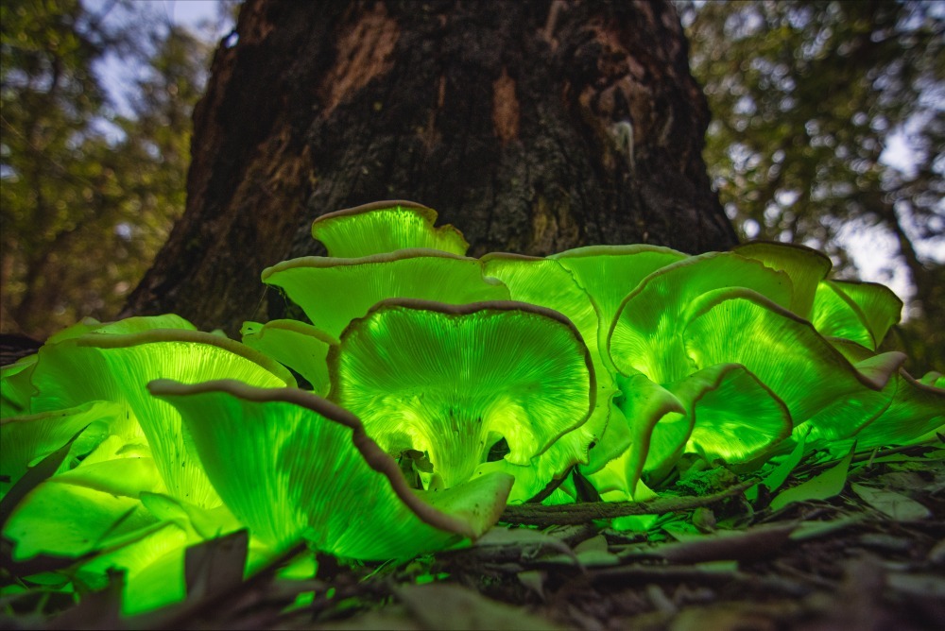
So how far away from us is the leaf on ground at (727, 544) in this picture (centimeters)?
I'd say 25.4 cm.
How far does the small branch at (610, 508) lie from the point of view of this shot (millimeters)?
326 mm or so.
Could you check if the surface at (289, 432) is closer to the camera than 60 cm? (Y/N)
Y
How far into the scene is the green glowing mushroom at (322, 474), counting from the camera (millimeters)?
About 260 mm.
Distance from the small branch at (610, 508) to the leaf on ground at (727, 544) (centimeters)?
The distance is about 8.0 cm.
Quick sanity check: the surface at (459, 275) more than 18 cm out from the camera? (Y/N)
Y
